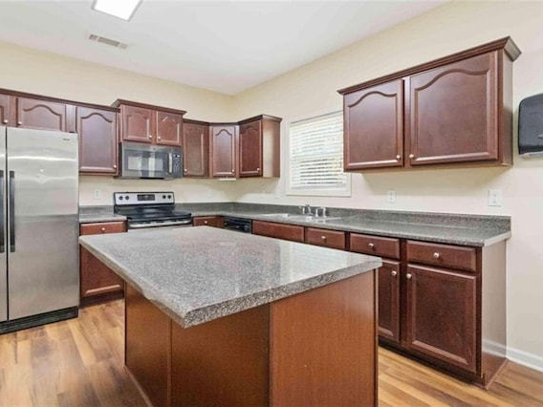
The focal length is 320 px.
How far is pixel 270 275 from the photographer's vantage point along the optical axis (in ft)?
3.60

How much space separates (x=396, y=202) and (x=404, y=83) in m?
1.06

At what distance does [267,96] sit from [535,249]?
11.4 ft

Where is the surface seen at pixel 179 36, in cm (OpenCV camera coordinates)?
(-94, -170, 322)

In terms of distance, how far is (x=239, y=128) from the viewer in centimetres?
452

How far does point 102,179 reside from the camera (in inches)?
153

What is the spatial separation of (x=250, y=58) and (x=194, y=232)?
8.20ft

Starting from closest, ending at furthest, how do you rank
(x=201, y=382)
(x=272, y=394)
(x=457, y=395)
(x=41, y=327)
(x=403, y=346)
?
(x=272, y=394) → (x=201, y=382) → (x=457, y=395) → (x=403, y=346) → (x=41, y=327)

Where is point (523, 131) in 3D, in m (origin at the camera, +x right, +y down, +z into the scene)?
(1.69, -0.49, 2.22)

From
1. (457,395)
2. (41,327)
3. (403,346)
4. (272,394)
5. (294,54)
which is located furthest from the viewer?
(294,54)

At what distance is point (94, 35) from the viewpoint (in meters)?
3.17

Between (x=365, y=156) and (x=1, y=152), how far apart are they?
122 inches

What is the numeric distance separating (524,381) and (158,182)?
4.16 m

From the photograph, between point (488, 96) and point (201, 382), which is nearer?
point (201, 382)

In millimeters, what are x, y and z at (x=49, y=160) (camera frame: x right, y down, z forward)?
(-2029, -397, 2839)

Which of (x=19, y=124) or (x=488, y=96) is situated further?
(x=19, y=124)

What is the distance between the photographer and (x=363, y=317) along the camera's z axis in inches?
53.3

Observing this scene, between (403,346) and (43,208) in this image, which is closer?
(403,346)

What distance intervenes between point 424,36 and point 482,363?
2.59 metres

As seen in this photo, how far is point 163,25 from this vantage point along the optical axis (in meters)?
3.01

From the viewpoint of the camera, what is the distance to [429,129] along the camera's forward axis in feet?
7.98

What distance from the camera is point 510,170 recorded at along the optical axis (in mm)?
2363

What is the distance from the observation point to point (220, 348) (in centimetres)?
118
